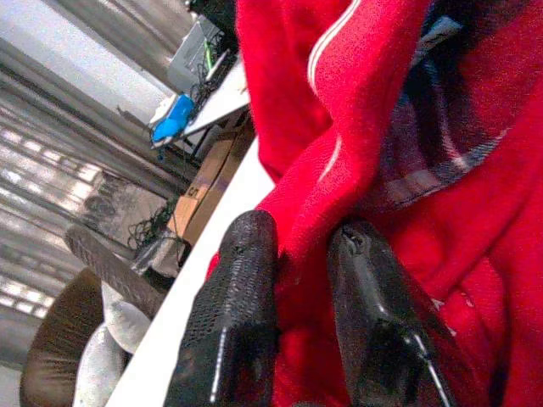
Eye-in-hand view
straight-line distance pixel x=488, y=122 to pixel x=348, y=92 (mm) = 48
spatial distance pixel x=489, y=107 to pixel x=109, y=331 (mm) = 1224
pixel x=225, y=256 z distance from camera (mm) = 75
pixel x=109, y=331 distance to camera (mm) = 1081
